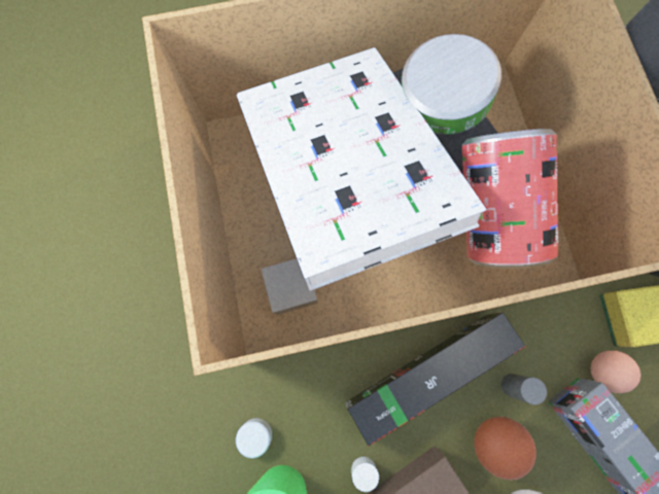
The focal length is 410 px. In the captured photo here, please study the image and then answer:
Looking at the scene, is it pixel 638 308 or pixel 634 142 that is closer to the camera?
pixel 634 142

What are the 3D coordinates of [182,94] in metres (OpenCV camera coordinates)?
(-0.149, -0.155, 0.416)

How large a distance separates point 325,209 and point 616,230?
0.29 m

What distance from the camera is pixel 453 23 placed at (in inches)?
17.15

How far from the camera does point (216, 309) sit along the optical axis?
0.37 m

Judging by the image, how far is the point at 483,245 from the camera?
34.8cm

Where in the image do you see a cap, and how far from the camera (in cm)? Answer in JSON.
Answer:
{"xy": [365, 473], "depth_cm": 40.9}

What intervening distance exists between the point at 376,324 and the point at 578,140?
0.945 feet

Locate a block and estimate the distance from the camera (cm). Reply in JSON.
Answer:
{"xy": [287, 287], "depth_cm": 42.1}

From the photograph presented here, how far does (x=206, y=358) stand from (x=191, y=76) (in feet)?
0.96

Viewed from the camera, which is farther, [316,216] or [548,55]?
[548,55]

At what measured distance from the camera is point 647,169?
0.35 metres

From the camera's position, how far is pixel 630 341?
0.43 m

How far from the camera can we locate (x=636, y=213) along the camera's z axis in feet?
1.22

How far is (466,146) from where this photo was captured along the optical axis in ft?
1.14

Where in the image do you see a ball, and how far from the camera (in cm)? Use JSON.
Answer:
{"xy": [505, 448], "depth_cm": 38.5}

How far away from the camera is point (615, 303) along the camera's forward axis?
446 mm

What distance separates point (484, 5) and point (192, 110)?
1.063ft

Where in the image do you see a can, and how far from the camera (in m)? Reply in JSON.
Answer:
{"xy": [513, 199], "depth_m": 0.326}

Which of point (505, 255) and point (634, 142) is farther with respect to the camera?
point (634, 142)

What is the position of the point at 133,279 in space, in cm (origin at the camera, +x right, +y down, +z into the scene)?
(-22.6, 3.7, 47.3)
